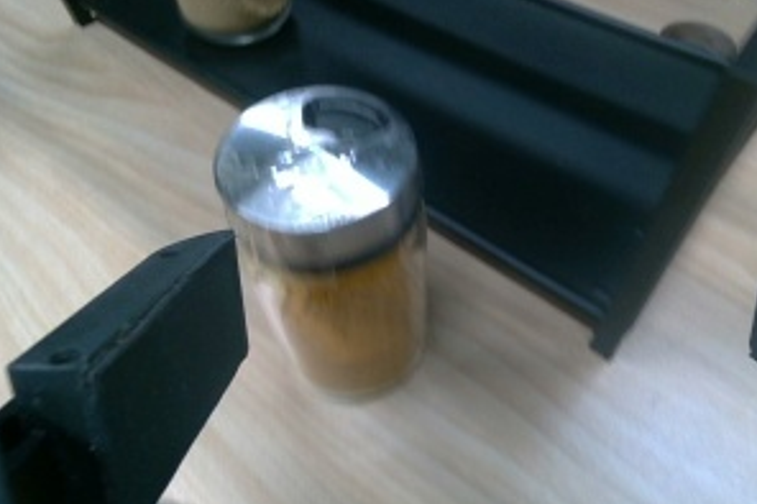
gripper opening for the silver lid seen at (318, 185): 2.0 inches
